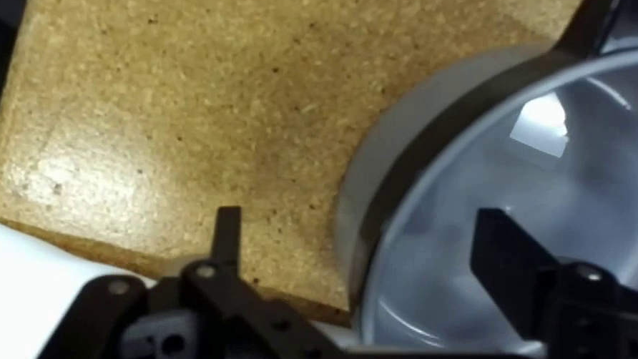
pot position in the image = (594,195)
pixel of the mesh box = not in the image
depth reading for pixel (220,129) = 17.0 centimetres
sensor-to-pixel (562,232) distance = 19.9 centimetres
